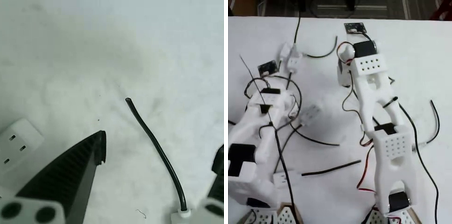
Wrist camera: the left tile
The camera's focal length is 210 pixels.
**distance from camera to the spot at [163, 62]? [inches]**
7.1 in

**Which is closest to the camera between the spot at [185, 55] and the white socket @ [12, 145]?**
the spot at [185, 55]

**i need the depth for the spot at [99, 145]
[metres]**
0.124 m

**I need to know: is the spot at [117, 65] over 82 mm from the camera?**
yep

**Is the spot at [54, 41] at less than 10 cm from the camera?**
nope

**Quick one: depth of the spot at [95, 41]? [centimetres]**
18.0 cm

